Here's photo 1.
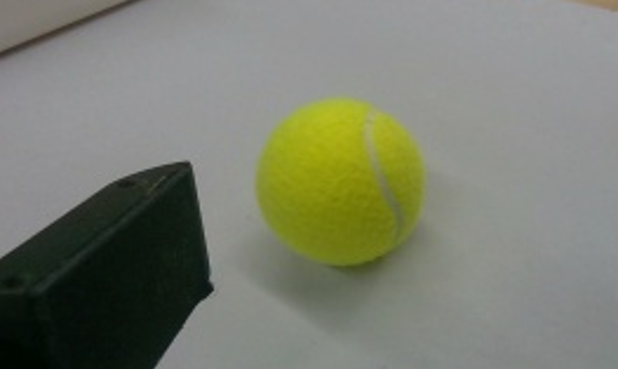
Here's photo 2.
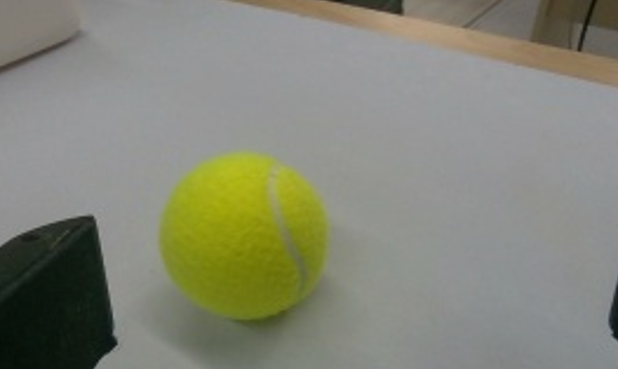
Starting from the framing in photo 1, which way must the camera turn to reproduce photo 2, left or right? right
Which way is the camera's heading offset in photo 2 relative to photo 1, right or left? right
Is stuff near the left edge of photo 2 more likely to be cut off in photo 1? no
